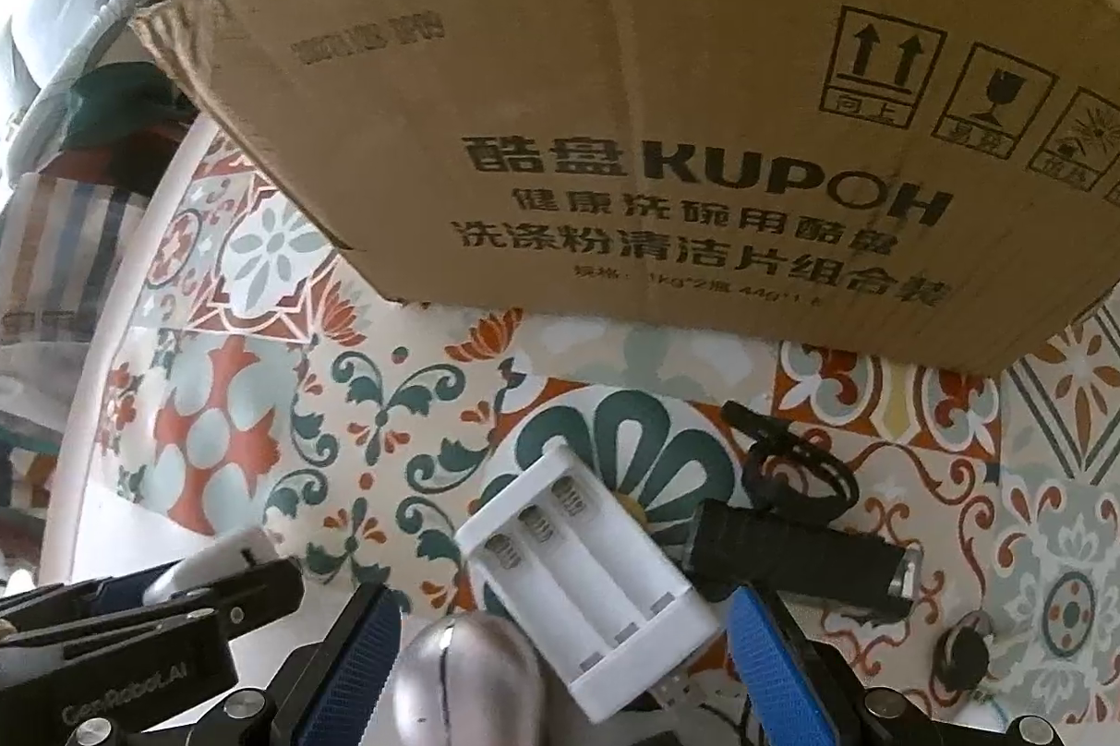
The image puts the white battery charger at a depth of 169 millimeters.
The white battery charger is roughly 48 millimeters across.
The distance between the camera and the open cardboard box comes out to 92 millimeters.
